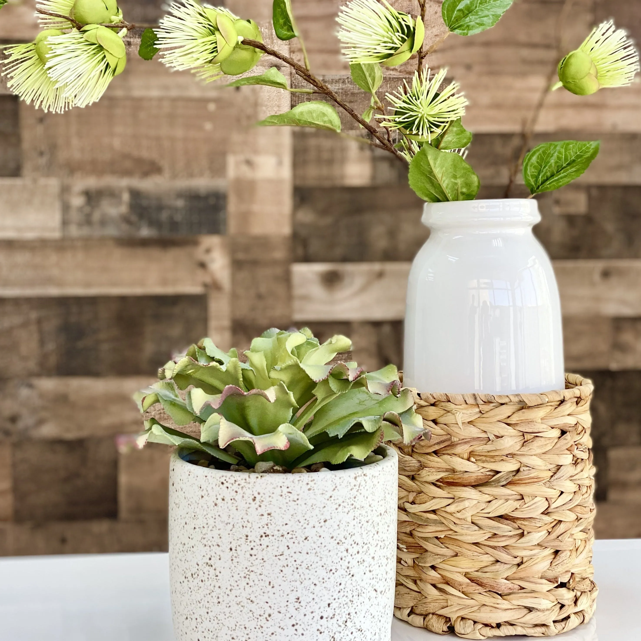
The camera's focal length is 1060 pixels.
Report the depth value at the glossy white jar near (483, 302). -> Approx. 707 millimetres
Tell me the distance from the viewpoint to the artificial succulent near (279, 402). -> Approx. 632 millimetres
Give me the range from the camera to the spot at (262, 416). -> Approx. 639 millimetres
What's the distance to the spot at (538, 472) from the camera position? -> Approx. 700 millimetres
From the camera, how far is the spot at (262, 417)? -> Approx. 639 millimetres
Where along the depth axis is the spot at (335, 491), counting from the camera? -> Approx. 620 millimetres
